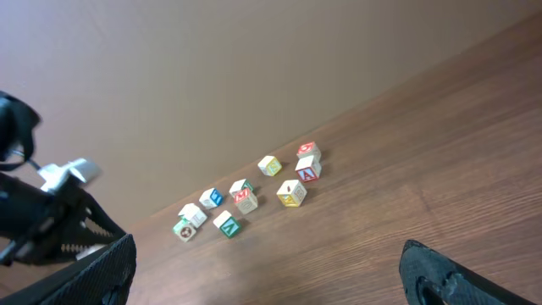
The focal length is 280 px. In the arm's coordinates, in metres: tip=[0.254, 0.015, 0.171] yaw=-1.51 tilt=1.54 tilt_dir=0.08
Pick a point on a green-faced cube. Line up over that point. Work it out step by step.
Green-faced cube: at (224, 221)
Spot straight below the gripper: below the image
Gap right in the image ~ -0.186 m
Gap up in the image ~ 0.285 m
Image right, in the arm's axes = (cos(yaw), sin(yaw)) = (cos(-1.51), sin(-1.51)) = (0.061, -0.998)
Image up, in the arm's axes = (-sin(yaw), cos(yaw)) = (0.998, 0.061)
Move = gap right * image right + gap up * image up = -0.186 * (0.061, -0.998) + 0.285 * (0.998, 0.061) = (0.273, 0.203) m
Target = tip + move = (0.254, 0.015) + (0.273, 0.203) = (0.527, 0.218) m
Length of the move = sqrt(0.273**2 + 0.203**2) = 0.340 m
Lined up before the move (within 0.02 m)? 0.340 >= 0.02, so no
